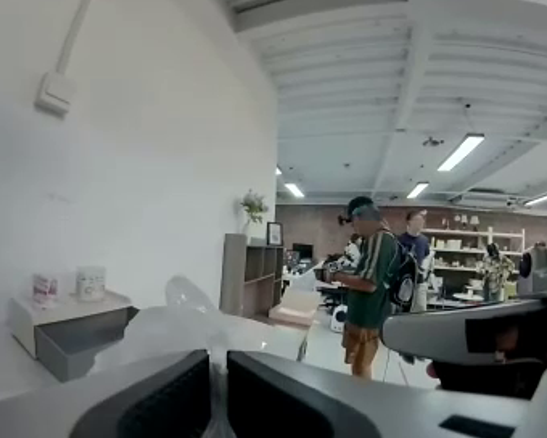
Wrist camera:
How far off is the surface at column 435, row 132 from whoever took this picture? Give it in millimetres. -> 2738 mm.
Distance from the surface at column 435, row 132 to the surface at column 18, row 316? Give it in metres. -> 3.672 m.
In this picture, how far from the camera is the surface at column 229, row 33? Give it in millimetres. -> 1315 mm.
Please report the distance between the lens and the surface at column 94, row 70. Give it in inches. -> 20.5 in.
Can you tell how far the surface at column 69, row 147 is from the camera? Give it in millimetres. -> 478 mm.
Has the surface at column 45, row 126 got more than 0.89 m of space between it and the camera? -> No.
